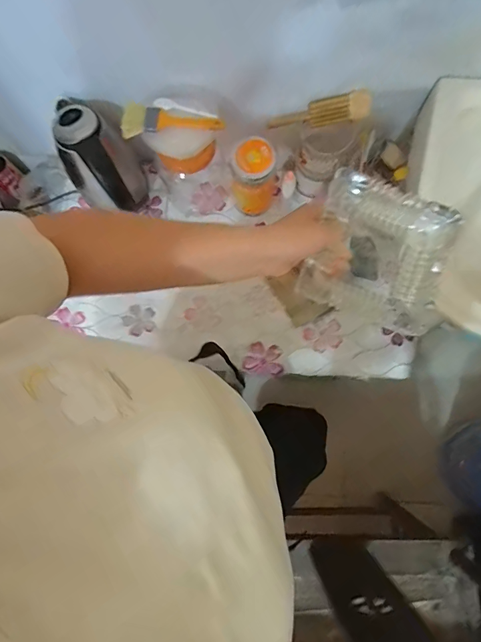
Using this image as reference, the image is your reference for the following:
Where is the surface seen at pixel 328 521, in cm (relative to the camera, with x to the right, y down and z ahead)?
(25.7, 58.6, 110.2)

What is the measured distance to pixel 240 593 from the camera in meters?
0.226

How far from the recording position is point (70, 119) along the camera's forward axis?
717mm

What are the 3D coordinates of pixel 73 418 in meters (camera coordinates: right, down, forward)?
(-0.089, 0.052, 0.201)

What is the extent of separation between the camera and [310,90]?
27.11 inches

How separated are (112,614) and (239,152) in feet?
2.615

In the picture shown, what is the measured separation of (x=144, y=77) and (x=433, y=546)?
4.054 feet

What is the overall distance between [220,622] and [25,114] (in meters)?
1.097

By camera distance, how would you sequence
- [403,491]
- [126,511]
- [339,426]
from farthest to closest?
[339,426]
[403,491]
[126,511]

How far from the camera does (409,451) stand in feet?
4.495

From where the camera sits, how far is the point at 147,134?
2.278 feet

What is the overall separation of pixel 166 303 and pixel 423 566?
0.780m

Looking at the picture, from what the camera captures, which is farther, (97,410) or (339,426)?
(339,426)

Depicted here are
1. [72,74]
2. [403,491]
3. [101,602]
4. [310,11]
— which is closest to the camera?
[101,602]

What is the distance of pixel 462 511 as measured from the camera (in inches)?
48.37

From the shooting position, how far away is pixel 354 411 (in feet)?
4.835

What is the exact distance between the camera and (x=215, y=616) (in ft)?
0.691

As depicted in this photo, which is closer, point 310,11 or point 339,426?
point 310,11

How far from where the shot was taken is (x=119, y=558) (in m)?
0.194

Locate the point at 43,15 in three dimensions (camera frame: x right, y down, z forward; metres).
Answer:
(-0.348, -0.539, 0.667)

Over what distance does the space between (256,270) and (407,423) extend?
4.079ft

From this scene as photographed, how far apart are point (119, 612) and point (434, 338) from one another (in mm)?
1445

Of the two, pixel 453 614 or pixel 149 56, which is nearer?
pixel 453 614
